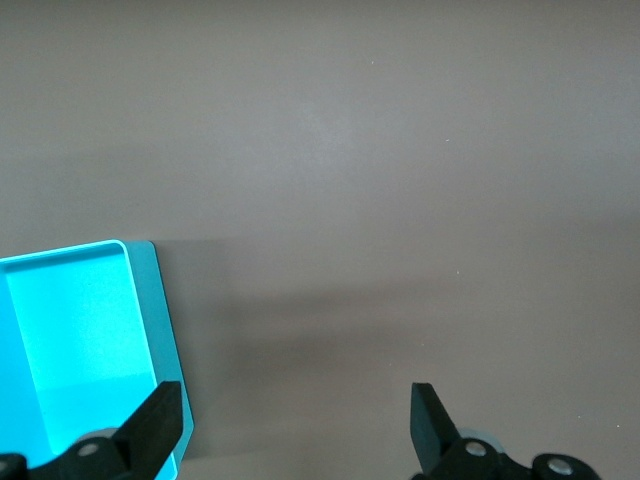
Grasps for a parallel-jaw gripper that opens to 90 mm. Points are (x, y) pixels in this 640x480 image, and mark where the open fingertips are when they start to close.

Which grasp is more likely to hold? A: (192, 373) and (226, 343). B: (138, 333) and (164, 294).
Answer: B

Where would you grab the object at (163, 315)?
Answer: [[127, 304], [163, 277]]

